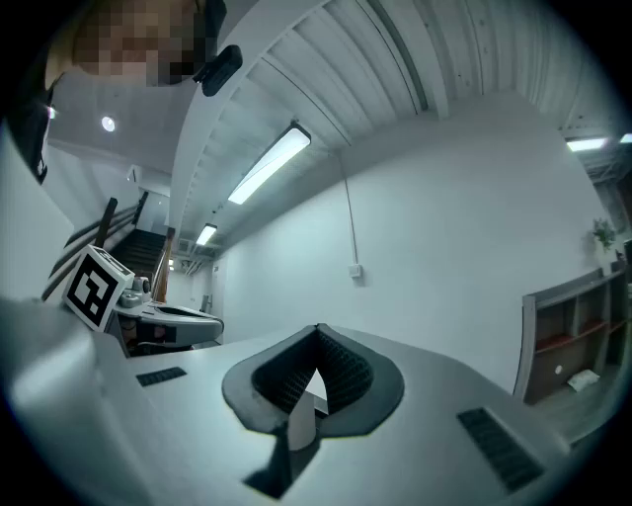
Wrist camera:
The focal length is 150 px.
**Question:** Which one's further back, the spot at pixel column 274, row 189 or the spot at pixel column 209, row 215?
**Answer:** spot at pixel column 209, row 215

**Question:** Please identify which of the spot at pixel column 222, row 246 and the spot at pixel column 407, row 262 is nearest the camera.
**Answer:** spot at pixel column 407, row 262

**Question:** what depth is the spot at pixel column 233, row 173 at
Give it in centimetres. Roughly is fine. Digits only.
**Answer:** 159

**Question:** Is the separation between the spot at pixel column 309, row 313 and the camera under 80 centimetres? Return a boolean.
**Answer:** false

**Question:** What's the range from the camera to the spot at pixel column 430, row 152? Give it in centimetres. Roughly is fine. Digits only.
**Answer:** 81

